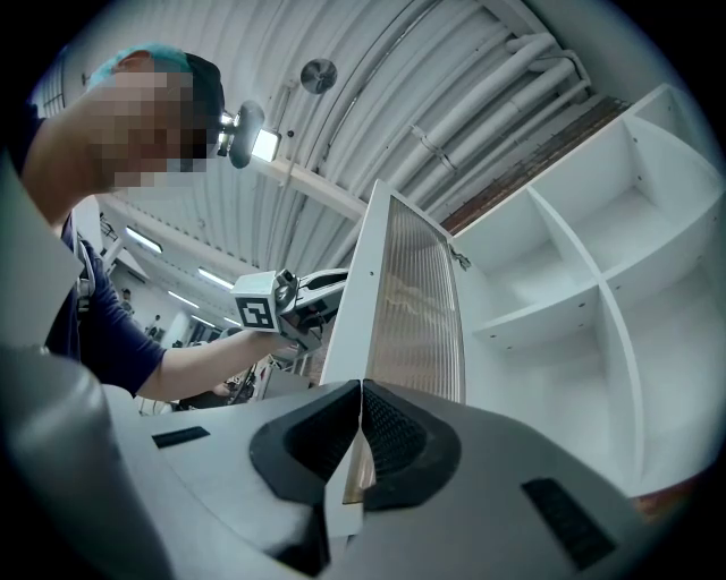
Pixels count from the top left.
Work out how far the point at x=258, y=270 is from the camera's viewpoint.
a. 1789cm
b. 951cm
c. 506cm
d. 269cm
d. 269cm
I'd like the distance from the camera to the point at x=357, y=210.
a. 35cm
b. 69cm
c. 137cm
c. 137cm
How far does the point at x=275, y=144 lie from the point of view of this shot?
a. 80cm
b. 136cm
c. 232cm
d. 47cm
a. 80cm
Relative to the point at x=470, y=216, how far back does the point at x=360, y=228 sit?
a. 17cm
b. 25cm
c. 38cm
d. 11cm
c. 38cm
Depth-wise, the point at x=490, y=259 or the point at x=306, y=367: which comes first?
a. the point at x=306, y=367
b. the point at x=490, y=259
b. the point at x=490, y=259
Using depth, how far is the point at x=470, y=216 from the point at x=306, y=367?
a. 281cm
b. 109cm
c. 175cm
a. 281cm
